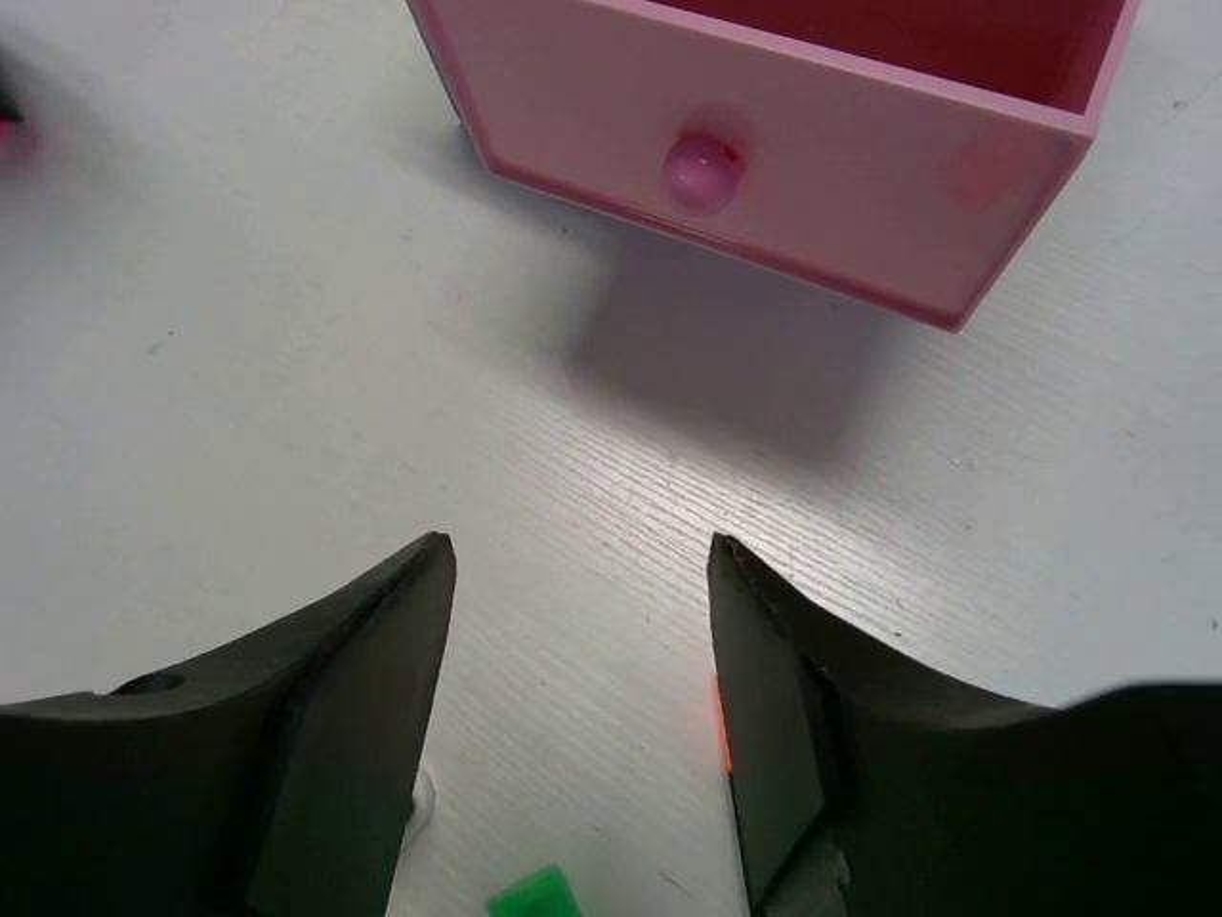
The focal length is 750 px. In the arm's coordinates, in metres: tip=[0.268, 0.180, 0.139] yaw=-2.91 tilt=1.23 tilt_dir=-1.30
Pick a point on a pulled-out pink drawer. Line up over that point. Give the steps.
Pulled-out pink drawer: at (802, 172)
Going straight down, the gripper lands at: (636, 633)
Gap right in the picture ≈ 0.051 m
Gap up in the picture ≈ 0.089 m
Picture right, in the arm's axes = (cos(yaw), sin(yaw)) = (cos(-2.91), sin(-2.91)) = (-0.973, -0.230)
Picture up, in the arm's axes = (-sin(yaw), cos(yaw)) = (0.230, -0.973)
Move = gap right × picture right + gap up × picture up = 0.051 × (-0.973, -0.230) + 0.089 × (0.230, -0.973) = (-0.029, -0.098) m
New position = tip + move = (0.268, 0.180) + (-0.029, -0.098) = (0.239, 0.082) m
Distance to move = √((-0.029)² + (-0.098)²) = 0.102 m
Lined up already (within 0.02 m)? 0.102 ≥ 0.02, so no
